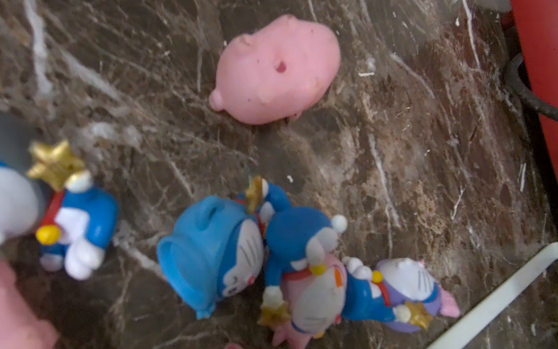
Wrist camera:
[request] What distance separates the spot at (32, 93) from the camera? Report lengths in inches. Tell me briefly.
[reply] The z-distance from the camera to the spot at (32, 93) is 3.7in.
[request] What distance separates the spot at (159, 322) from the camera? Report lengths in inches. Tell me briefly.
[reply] The z-distance from the camera to the spot at (159, 322) is 3.8in.
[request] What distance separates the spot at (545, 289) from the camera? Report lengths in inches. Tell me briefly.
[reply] The z-distance from the camera to the spot at (545, 289) is 9.4in.
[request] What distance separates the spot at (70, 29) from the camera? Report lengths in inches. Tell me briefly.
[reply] The z-distance from the camera to the spot at (70, 29) is 4.1in.
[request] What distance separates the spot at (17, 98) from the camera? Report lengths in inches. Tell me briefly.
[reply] The z-distance from the camera to the spot at (17, 98) is 3.6in.
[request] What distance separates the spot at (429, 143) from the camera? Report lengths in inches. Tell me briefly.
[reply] The z-distance from the camera to the spot at (429, 143) is 7.9in.
